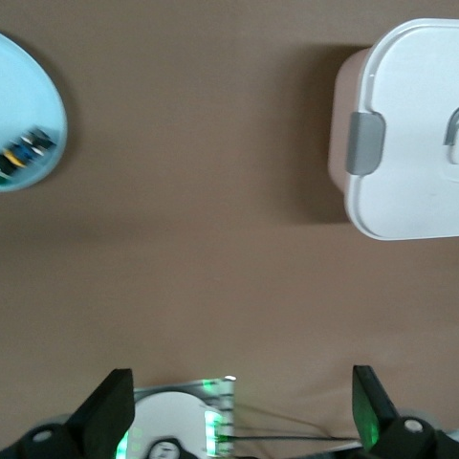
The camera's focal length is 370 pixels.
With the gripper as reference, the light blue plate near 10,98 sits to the left.
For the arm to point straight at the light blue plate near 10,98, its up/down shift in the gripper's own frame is 196 mm up.
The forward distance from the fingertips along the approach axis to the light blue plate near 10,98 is 280 mm.
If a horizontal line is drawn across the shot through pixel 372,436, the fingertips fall above it.
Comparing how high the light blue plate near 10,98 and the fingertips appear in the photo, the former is higher.
